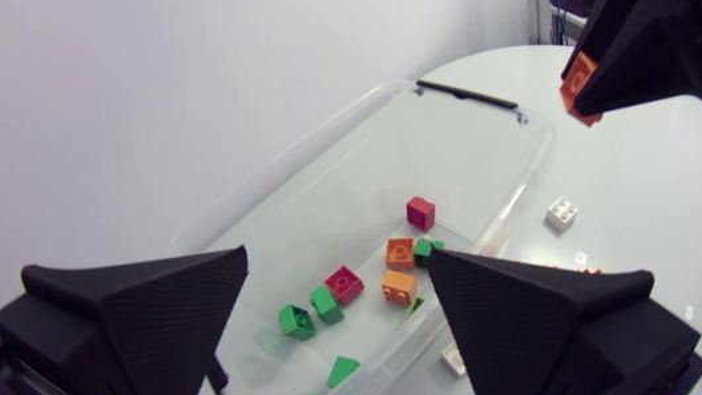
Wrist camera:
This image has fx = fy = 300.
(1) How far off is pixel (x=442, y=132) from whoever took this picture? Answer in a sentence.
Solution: Pixel (x=442, y=132) sits about 29.0 cm away.
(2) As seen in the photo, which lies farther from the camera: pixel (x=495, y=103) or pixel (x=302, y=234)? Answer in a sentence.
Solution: The farther one is pixel (x=302, y=234).
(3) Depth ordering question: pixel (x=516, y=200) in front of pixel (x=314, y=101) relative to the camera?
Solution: yes
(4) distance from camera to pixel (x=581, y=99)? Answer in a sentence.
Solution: The camera is 11.7 cm from pixel (x=581, y=99).
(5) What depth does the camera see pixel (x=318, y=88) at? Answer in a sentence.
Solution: It's roughly 51.7 cm from the lens.
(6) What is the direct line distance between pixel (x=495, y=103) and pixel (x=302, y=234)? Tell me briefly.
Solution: Approximately 21.5 cm.
